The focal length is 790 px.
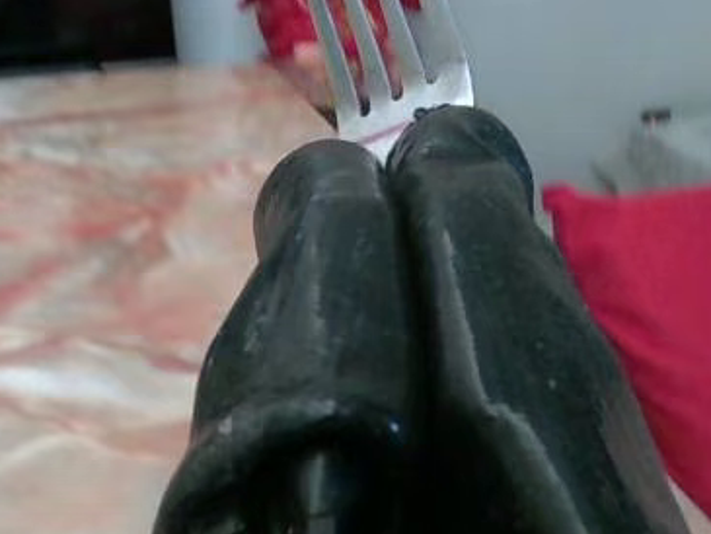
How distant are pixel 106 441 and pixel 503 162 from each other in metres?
0.27

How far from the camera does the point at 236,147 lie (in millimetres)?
648

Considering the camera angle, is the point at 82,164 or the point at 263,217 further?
the point at 82,164

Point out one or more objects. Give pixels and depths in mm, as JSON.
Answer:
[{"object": "fork", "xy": [447, 86], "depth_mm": 121}]

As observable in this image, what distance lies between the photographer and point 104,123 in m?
0.71

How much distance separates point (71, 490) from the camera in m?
0.30

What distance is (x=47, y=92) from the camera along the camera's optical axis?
79.6 cm

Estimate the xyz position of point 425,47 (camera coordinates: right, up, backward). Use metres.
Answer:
(0.011, 0.036, -0.128)

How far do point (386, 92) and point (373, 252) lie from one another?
0.07 m

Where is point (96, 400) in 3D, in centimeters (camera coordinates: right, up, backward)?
(-11.4, -5.8, -34.6)

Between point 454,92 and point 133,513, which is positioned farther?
point 133,513

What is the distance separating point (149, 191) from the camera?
55.5 cm

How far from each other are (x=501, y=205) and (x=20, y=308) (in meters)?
0.40

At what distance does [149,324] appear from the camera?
0.41 meters

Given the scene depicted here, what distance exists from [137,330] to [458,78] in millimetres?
312

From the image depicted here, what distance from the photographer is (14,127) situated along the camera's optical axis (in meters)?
0.69

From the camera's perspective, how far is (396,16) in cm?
12.6
